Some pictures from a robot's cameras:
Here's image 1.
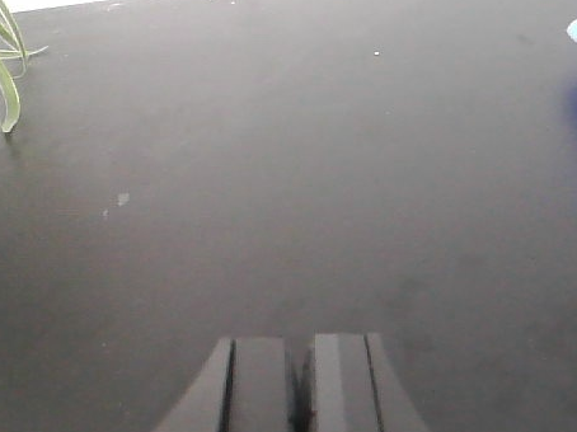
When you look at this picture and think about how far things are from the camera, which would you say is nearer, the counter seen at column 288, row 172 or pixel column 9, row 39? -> The counter seen at column 288, row 172
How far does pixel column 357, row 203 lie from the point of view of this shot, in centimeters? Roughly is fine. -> 37 centimetres
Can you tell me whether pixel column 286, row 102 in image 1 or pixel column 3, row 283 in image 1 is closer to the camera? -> Pixel column 3, row 283 in image 1
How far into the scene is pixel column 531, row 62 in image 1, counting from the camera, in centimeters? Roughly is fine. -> 48 centimetres
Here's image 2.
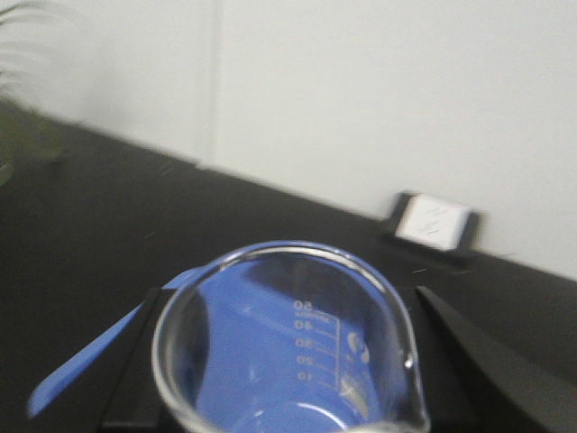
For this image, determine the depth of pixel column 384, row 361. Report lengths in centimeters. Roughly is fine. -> 10 centimetres
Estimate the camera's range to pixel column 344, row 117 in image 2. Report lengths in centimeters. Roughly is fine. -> 82 centimetres
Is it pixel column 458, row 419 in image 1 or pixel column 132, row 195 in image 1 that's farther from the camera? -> Pixel column 132, row 195 in image 1
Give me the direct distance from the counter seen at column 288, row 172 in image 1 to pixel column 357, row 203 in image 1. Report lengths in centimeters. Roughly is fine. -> 6 centimetres
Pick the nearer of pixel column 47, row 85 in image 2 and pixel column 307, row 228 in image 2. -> Pixel column 307, row 228 in image 2
